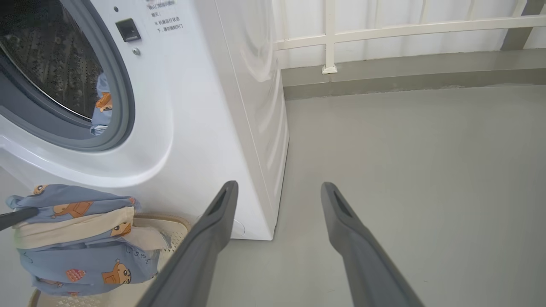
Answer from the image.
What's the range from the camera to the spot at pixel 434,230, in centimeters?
41.3 cm.
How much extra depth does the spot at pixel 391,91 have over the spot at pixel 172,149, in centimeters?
55.6 cm.
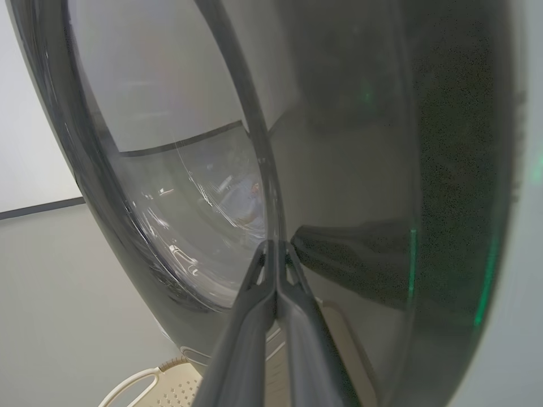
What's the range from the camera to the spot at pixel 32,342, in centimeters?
62.1 cm.
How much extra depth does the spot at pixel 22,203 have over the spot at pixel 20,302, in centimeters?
39.3 cm.
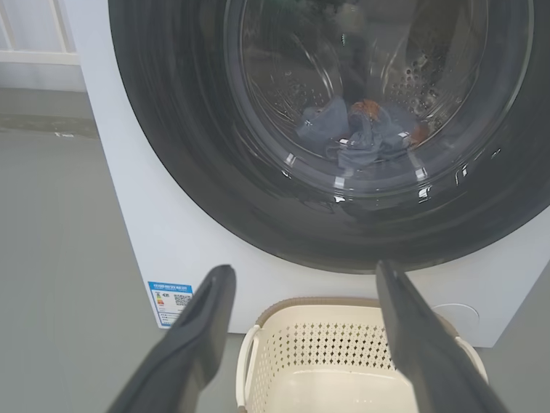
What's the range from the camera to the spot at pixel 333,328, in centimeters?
50.7 cm.
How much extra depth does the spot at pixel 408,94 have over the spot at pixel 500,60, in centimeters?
7.8 cm.
